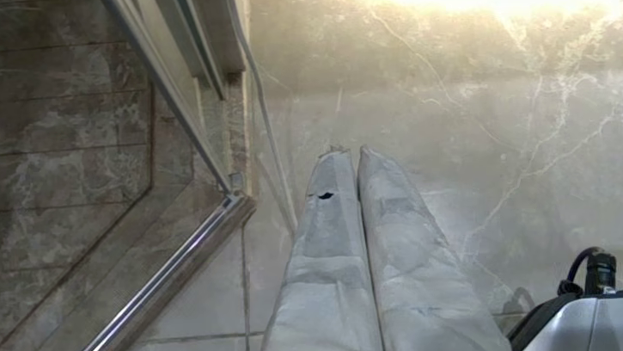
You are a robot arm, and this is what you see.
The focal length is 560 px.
<question>Find the depth of the surface at (604,274). Use m.</question>
<answer>0.429</answer>
<question>Which object lies further away from the lens, the surface at (145,286) or the surface at (615,36)?</question>
<answer>surface at (615,36)</answer>
<question>Looking at this photo, what's the depth of the surface at (367,117)? Use m.</question>
<answer>0.644</answer>
<question>If I'm looking through this camera, how far away is the surface at (259,279)? Use m.</question>
<answer>0.582</answer>
<question>How far is the surface at (532,91) from me, looking through this camera? Use m.</question>
<answer>0.652</answer>
